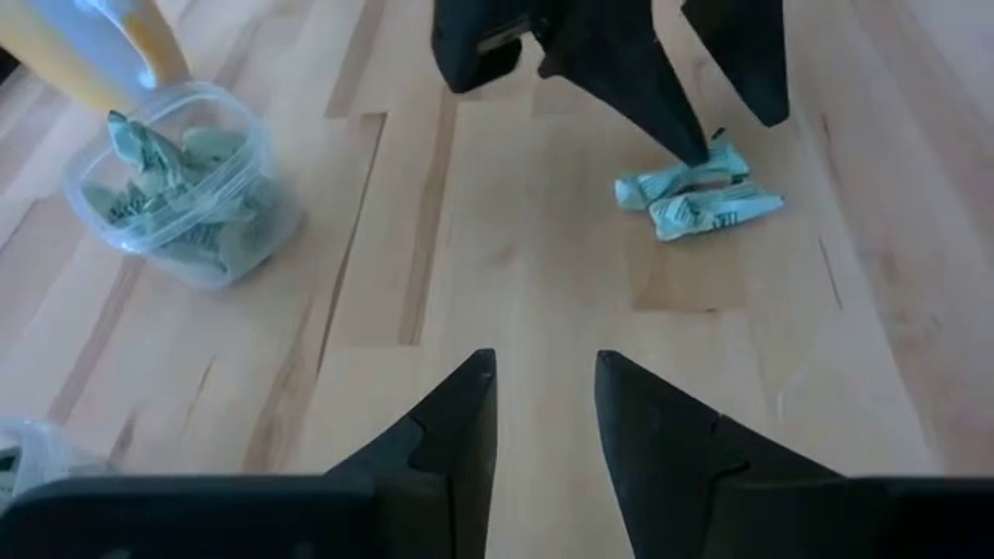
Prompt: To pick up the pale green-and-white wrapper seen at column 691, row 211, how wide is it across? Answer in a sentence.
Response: The real width of the pale green-and-white wrapper seen at column 691, row 211 is roughly 1.6 centimetres.

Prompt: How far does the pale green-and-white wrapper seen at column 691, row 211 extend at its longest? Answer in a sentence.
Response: The object referred to as the pale green-and-white wrapper seen at column 691, row 211 is roughly 4.9 centimetres long.

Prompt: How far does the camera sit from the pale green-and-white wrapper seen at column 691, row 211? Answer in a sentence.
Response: The camera sees the pale green-and-white wrapper seen at column 691, row 211 at a depth of 20.9 centimetres.

